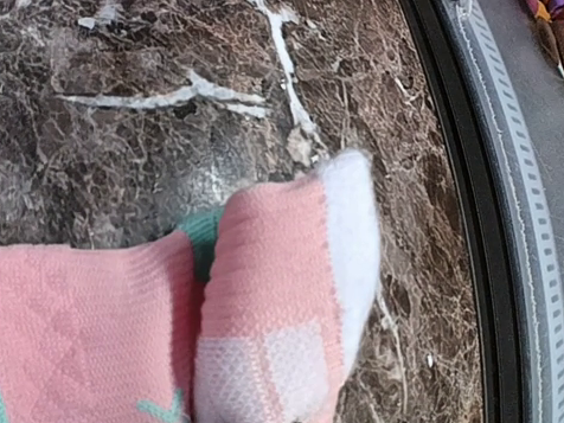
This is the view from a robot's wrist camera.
what is distance of pixel [552, 132] to the camera
Measure in mm. Leave out the unit.
Answer: 319
What distance separates pixel [486, 252] from the camera? Measure in mm. Leave out the unit.
Answer: 202
distance from camera to pixel [373, 352]? Measure in mm. Leave out the unit.
Answer: 143
What's the distance to pixel [155, 365] from the camera position? Measure in mm. Leave out the unit.
Answer: 86
How far is pixel [155, 365] to pixel [356, 379]? Measure in mm. Leave out the unit.
Answer: 78
